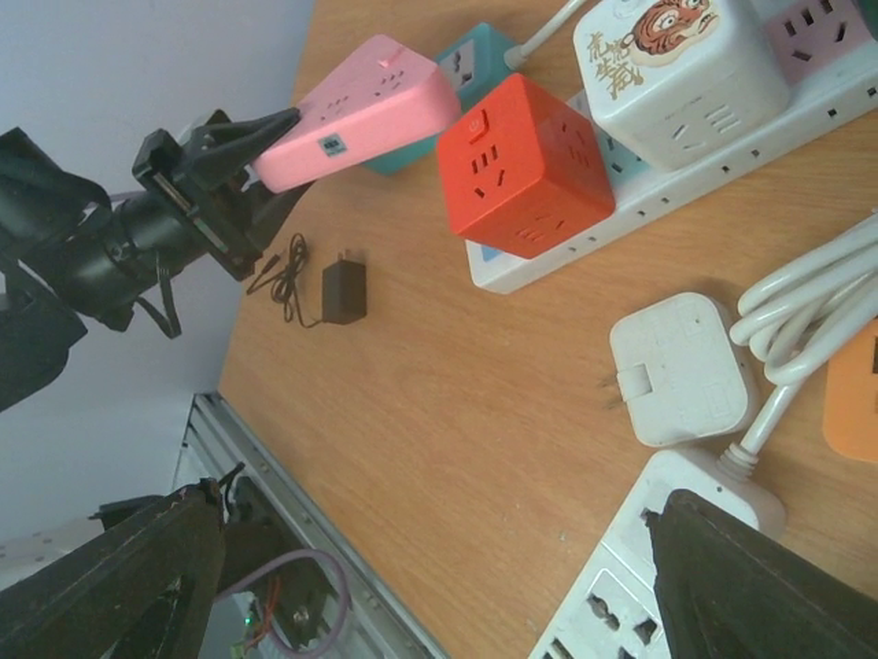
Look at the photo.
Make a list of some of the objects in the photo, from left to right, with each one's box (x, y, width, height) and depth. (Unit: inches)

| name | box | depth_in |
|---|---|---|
| black power adapter | [321, 257, 47, 68] | 18.2 |
| teal power strip | [365, 22, 151, 154] | 14.1 |
| orange plastic object | [438, 74, 177, 184] | 9.2 |
| long white power strip | [466, 0, 412, 294] | 7.9 |
| white power strip | [530, 449, 255, 210] | 9.3 |
| white cube power outlet | [573, 0, 217, 170] | 7.4 |
| white square plug adapter | [610, 292, 150, 156] | 9.5 |
| coiled white cable | [719, 210, 159, 269] | 8.0 |
| orange plastic object | [823, 319, 55, 144] | 7.2 |

